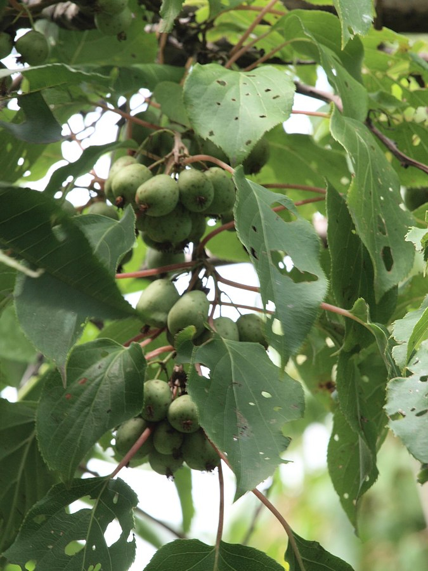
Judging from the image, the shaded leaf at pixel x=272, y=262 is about 0.085 meters long.
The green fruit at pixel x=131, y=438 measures 0.018 meters across.
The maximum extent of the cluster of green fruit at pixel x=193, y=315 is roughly 0.067 meters.
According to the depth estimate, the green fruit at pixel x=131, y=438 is 0.548 meters from the camera.
